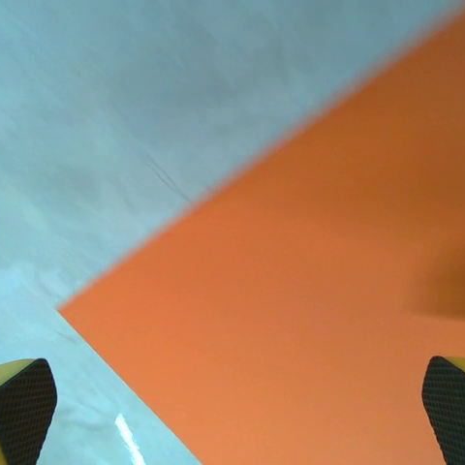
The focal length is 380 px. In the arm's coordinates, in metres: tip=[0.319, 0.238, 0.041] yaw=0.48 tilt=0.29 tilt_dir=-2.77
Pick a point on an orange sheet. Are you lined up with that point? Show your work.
Orange sheet: at (268, 325)
Spot straight below the gripper: (266, 304)
Offset right in the image ≈ 0.001 m
Offset up in the image ≈ -0.009 m
Image right, in the arm's axes = (cos(yaw), sin(yaw)) = (cos(0.48), sin(0.48)) = (0.887, 0.462)
Image up, in the arm's axes = (-sin(yaw), cos(yaw)) = (-0.462, 0.887)
Move = offset right · image right + offset up · image up = 0.001 · (0.887, 0.462) + (-0.009) · (-0.462, 0.887) = (0.005, -0.008) m
Goal = tip + move = (0.319, 0.238) + (0.005, -0.008) = (0.324, 0.230) m
Distance to move = √(0.005² + (-0.008)²) = 0.009 m
Lined up (within 0.02 m)? 0.009 < 0.02, so yes
